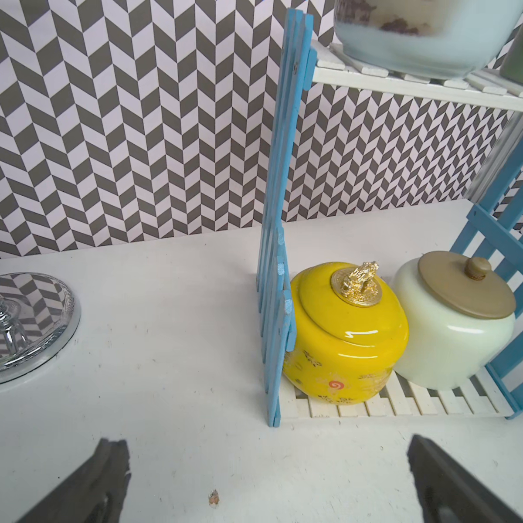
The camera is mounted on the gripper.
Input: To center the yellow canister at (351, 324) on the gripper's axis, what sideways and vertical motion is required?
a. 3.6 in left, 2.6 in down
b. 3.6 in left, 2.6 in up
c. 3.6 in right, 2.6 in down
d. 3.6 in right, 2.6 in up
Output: c
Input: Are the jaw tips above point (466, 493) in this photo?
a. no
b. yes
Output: b
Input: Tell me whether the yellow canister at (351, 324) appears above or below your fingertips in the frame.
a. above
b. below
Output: a
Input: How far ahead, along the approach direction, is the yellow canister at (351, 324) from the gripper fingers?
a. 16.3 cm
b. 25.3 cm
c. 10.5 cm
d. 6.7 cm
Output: a
